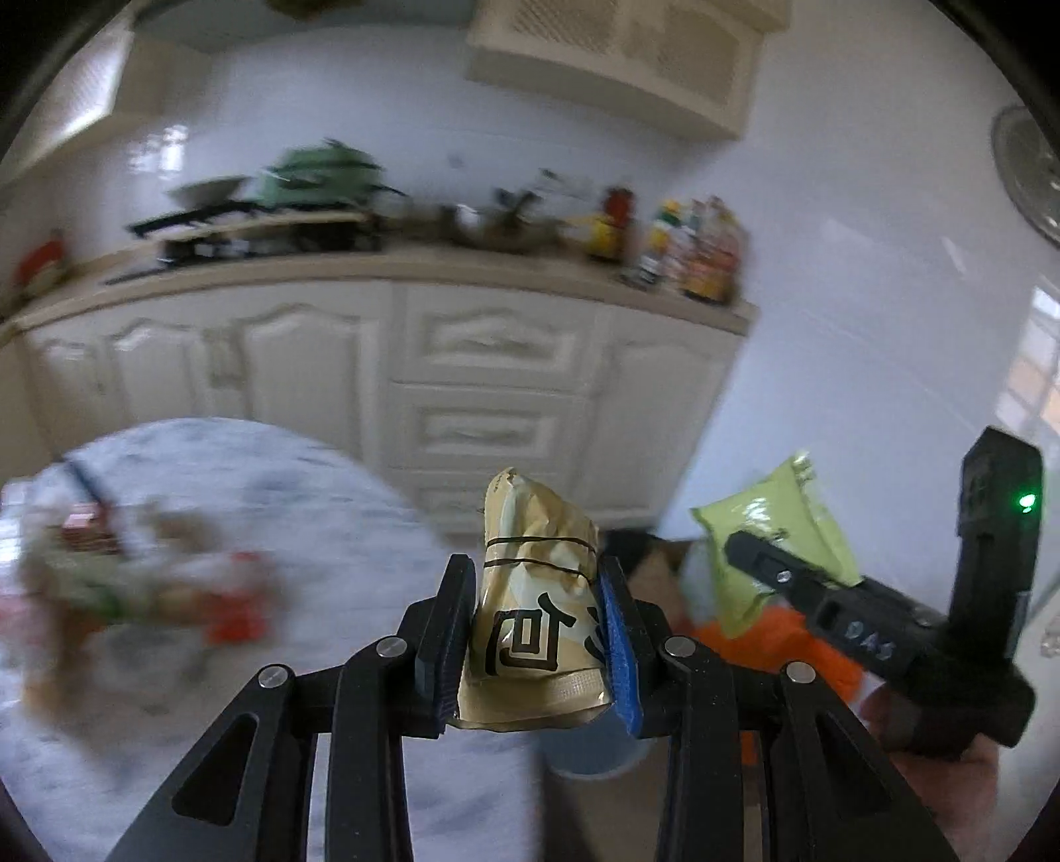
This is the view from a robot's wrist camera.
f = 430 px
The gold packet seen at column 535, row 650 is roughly 3.1cm across.
